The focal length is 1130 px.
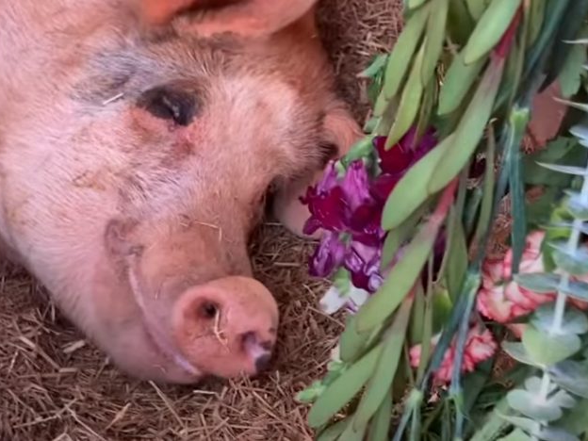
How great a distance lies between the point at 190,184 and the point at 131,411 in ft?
0.84

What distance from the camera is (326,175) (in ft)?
3.69

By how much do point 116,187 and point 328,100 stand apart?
31 centimetres

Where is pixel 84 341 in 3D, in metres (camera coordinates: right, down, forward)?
(-0.22, 0.13, 1.17)

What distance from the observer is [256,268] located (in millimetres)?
1333

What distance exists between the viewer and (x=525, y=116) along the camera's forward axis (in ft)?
2.76

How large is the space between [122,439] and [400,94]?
53cm

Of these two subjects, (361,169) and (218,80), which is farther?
(218,80)

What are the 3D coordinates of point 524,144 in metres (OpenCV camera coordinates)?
(0.22, -0.07, 1.08)

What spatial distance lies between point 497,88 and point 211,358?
501mm

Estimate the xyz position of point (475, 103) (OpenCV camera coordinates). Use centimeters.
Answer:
(13, -9, 83)

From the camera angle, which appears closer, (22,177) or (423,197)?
(423,197)

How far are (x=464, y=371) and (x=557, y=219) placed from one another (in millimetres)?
164

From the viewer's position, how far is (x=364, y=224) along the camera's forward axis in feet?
3.44

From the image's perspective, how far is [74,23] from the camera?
1308 mm

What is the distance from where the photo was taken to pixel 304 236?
1355 millimetres

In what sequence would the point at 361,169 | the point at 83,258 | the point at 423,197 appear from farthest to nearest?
the point at 83,258 → the point at 361,169 → the point at 423,197

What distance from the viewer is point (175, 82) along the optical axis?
1294 millimetres

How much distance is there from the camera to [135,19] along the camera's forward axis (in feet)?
4.23

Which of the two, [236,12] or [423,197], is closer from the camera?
[423,197]

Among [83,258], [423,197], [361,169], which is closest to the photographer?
[423,197]

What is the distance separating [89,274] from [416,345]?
441mm

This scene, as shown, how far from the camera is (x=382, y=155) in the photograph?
0.97 m
